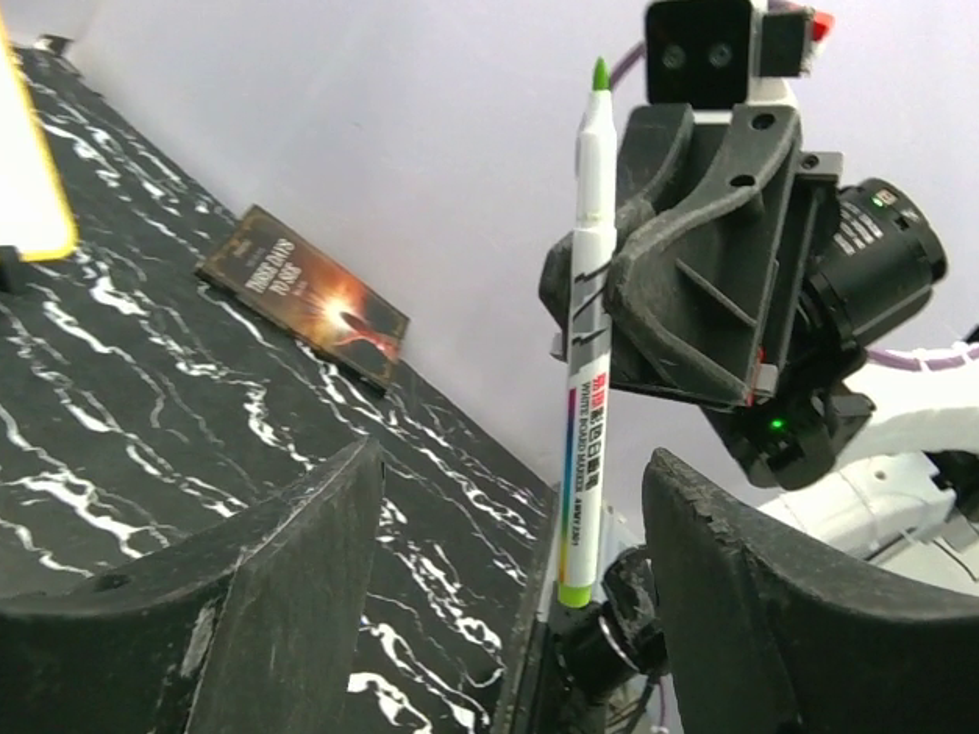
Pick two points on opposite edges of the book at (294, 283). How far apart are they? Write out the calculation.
Physical size ≈ 20.3 cm
Endpoints: (227, 239), (399, 352)
Apparent size = √((399 − 227)² + (352 − 239)²) = 206 px
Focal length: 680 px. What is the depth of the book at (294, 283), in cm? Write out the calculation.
Distance from the camera = focal length × physical size ÷ apparent size = 680 × 20.3 ÷ 206 = 67.0 cm
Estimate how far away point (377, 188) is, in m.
0.737
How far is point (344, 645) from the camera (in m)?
0.120
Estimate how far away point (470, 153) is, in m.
0.710
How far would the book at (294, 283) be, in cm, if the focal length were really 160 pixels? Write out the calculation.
Distance from the camera = focal length × physical size ÷ apparent size = 160 × 20.3 ÷ 206 = 15.8 cm
